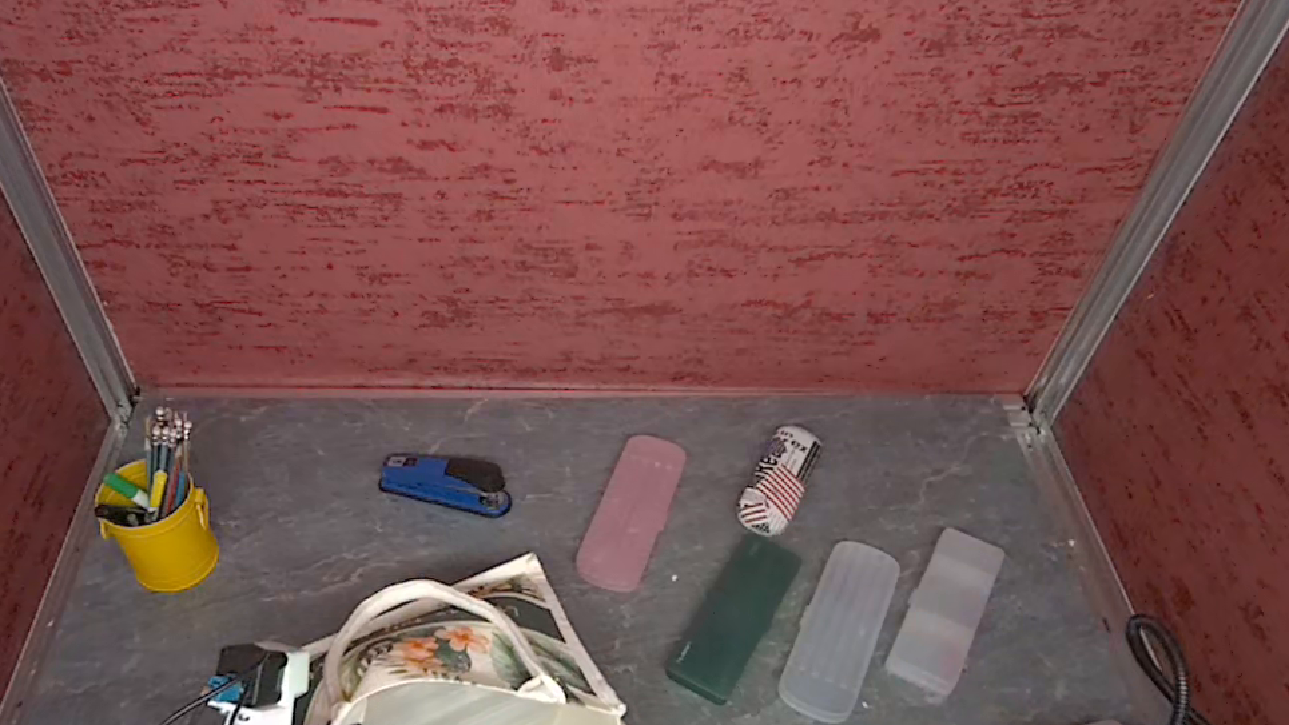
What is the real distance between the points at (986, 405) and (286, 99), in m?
0.912
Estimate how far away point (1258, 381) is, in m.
0.907
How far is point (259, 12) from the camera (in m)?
0.882
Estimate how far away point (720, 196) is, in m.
1.031
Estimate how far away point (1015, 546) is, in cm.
109.6
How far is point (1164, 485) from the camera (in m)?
1.047
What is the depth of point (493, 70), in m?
0.925
